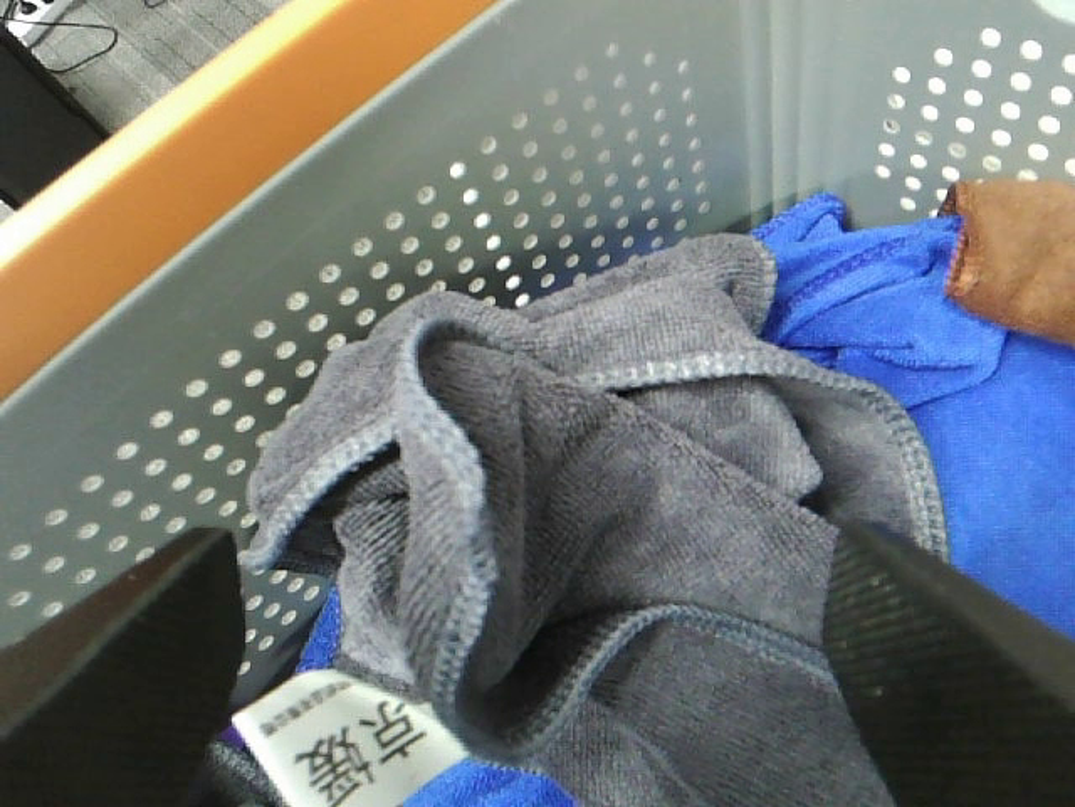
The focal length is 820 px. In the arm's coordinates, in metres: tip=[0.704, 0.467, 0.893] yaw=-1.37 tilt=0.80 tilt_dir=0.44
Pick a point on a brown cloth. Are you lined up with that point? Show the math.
Brown cloth: at (1017, 253)
Where the gripper would land if lowered vertically: (580, 617)
Error right in the picture: about 0.108 m
Error up in the picture: about 0.095 m
Picture right, in the arm's axes = (cos(yaw), sin(yaw)) = (cos(-1.37), sin(-1.37)) = (0.199, -0.980)
Picture up, in the arm's axes = (-sin(yaw), cos(yaw)) = (0.980, 0.199)
Move = error right * picture right + error up * picture up = 0.108 * (0.199, -0.980) + 0.095 * (0.980, 0.199) = (0.115, -0.087) m
New position = tip + move = (0.704, 0.467) + (0.115, -0.087) = (0.819, 0.380) m
Length of the move = sqrt(0.115^2 + (-0.087)^2) = 0.144 m
Lined up (within 0.02 m)? 0.144 >= 0.02, so no
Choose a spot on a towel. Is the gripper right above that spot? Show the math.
Towel: at (605, 506)
Where the gripper would land if lowered vertically: (580, 617)
Error right in the picture: about 0.006 m
Error up in the picture: about 0.019 m
Picture right, in the arm's axes = (cos(yaw), sin(yaw)) = (cos(-1.37), sin(-1.37)) = (0.199, -0.980)
Picture up, in the arm's axes = (-sin(yaw), cos(yaw)) = (0.980, 0.199)
Move = error right * picture right + error up * picture up = 0.006 * (0.199, -0.980) + 0.019 * (0.980, 0.199) = (0.020, -0.002) m
New position = tip + move = (0.704, 0.467) + (0.020, -0.002) = (0.724, 0.465) m
Length of the move = sqrt(0.020^2 + (-0.002)^2) = 0.02010 m
Lined up (within 0.02 m)? 0.02010 >= 0.02, so no
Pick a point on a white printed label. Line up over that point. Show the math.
White printed label: at (345, 759)
Where the gripper would land if lowered vertically: (580, 617)
Error right in the picture: about -0.032 m
Error up in the picture: about -0.024 m
Picture right, in the arm's axes = (cos(yaw), sin(yaw)) = (cos(-1.37), sin(-1.37)) = (0.199, -0.980)
Picture up, in the arm's axes = (-sin(yaw), cos(yaw)) = (0.980, 0.199)
Move = error right * picture right + error up * picture up = -0.032 * (0.199, -0.980) + (-0.024) * (0.980, 0.199) = (-0.030, 0.027) m
New position = tip + move = (0.704, 0.467) + (-0.030, 0.027) = (0.674, 0.494) m
Length of the move = sqrt((-0.030)^2 + 0.027^2) = 0.040 m
Lined up before moving (within 0.02 m)? 0.040 >= 0.02, so no
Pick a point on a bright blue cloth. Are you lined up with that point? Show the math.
Bright blue cloth: at (991, 437)
Where the gripper would land if lowered vertically: (580, 617)
Error right in the picture: about 0.096 m
Error up in the picture: about 0.050 m
Picture right, in the arm's axes = (cos(yaw), sin(yaw)) = (cos(-1.37), sin(-1.37)) = (0.199, -0.980)
Picture up, in the arm's axes = (-sin(yaw), cos(yaw)) = (0.980, 0.199)
Move = error right * picture right + error up * picture up = 0.096 * (0.199, -0.980) + 0.050 * (0.980, 0.199) = (0.068, -0.084) m
New position = tip + move = (0.704, 0.467) + (0.068, -0.084) = (0.772, 0.383) m
Length of the move = sqrt(0.068^2 + (-0.084)^2) = 0.108 m
Lined up (within 0.02 m)? 0.108 >= 0.02, so no
